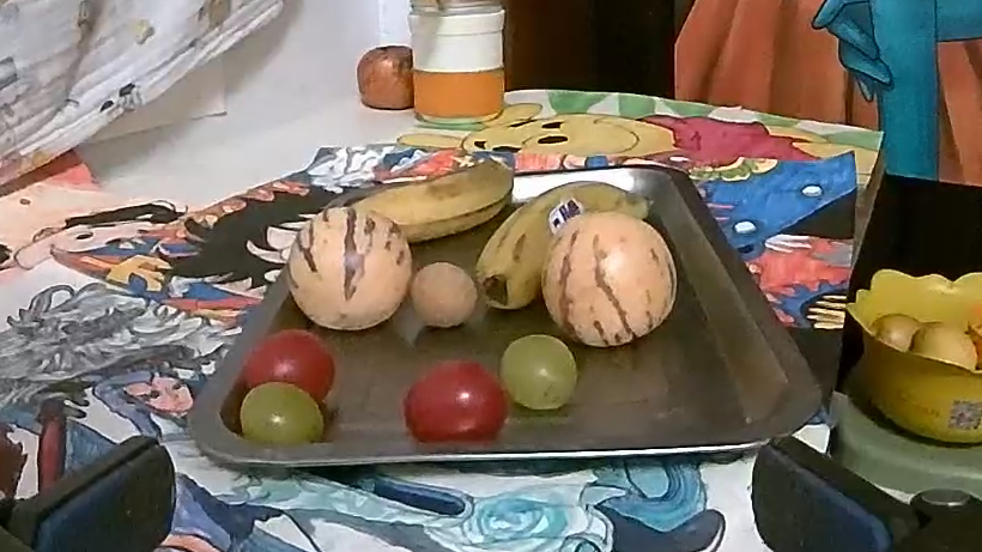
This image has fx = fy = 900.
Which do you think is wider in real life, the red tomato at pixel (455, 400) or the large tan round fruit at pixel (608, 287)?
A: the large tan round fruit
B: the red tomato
A: the large tan round fruit
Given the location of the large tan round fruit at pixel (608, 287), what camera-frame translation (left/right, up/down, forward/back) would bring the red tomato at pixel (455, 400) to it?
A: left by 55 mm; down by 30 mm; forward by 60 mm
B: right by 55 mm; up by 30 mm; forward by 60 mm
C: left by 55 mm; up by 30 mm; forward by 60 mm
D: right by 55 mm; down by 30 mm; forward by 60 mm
B: right by 55 mm; up by 30 mm; forward by 60 mm
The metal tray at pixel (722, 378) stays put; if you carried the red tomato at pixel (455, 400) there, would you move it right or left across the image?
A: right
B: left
A: right
